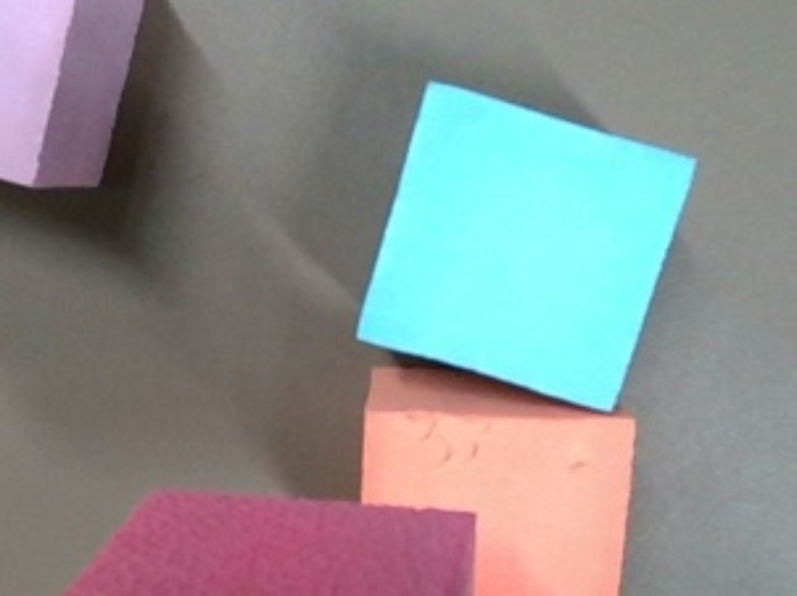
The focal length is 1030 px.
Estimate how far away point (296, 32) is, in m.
0.277
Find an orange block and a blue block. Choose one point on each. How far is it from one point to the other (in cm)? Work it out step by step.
Orange block: pixel (455, 439), depth ≈ 23.6 cm
Blue block: pixel (531, 228), depth ≈ 22.5 cm
Offset across the image ≈ 4.9 cm
Depth offset = 23.6 - 22.5 = 1.1 cm
Distance = sqrt(offset across the image^2 + depth offset^2) = sqrt(4.9^2 + 1.1^2) = 5.0 cm
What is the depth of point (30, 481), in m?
0.307
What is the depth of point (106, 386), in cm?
30.0
